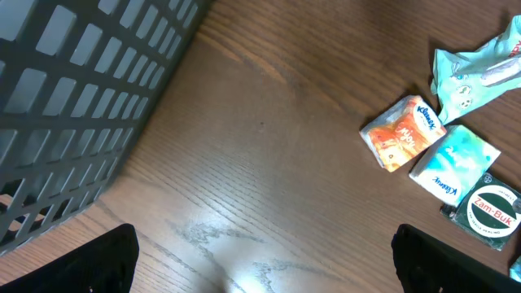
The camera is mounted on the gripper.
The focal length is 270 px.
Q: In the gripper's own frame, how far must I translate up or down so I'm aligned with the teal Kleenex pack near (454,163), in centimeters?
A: down: 6.3
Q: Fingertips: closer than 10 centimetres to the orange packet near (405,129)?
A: no
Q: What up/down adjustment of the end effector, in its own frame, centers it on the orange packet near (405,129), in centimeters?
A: down: 3.1
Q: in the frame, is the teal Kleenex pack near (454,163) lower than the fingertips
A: no
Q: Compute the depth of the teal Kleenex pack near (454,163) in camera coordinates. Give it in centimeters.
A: 27.3
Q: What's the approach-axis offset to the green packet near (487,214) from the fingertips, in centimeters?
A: 14.8
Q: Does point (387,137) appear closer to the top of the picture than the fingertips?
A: yes
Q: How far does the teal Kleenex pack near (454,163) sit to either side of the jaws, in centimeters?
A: right: 20.1
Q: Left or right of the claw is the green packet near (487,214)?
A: right
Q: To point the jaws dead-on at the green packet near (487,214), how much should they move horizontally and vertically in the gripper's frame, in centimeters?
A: right: 23.9, down: 11.4
